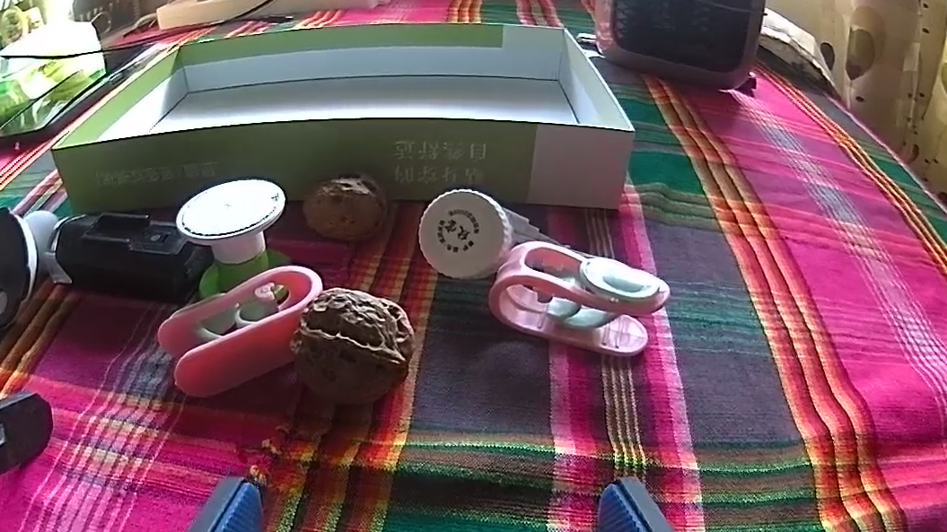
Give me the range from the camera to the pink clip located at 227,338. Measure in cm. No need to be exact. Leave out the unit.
14
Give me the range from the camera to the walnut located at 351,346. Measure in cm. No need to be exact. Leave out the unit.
13
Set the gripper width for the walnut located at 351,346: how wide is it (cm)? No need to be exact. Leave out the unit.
3
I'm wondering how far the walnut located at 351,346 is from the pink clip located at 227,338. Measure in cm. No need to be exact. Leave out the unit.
4
